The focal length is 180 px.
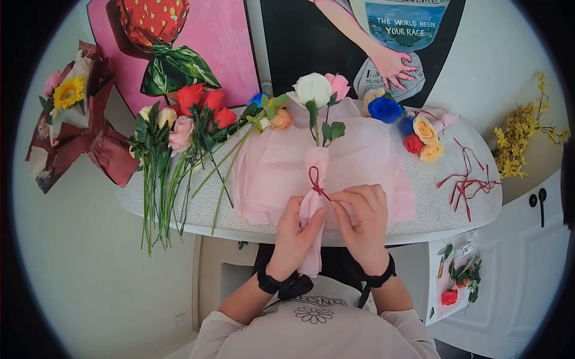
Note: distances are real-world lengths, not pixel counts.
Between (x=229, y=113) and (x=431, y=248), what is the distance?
87.1cm

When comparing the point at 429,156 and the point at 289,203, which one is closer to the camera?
the point at 289,203

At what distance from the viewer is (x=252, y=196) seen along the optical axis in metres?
0.33

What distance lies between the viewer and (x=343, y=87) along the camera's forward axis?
290 millimetres

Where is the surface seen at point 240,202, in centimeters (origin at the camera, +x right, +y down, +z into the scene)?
(-10.0, 3.6, 33.5)

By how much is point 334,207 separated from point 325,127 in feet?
0.43

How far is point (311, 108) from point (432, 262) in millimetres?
767

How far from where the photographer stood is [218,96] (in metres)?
0.37

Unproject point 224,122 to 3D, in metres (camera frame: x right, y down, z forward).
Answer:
(-0.162, -0.141, 0.392)

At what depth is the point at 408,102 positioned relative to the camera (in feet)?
1.45

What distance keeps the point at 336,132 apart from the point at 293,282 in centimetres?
26.9

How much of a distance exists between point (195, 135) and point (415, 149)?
1.699 feet

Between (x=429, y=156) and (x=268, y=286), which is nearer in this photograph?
(x=268, y=286)

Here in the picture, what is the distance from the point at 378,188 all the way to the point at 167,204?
1.403 feet

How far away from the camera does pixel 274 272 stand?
265mm

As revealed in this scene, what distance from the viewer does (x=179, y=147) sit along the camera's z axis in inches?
14.34

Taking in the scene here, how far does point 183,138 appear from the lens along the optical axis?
360mm

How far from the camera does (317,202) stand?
11.31 inches

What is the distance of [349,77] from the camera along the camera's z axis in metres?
0.41

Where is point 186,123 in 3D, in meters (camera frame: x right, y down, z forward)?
(-0.256, -0.139, 0.366)
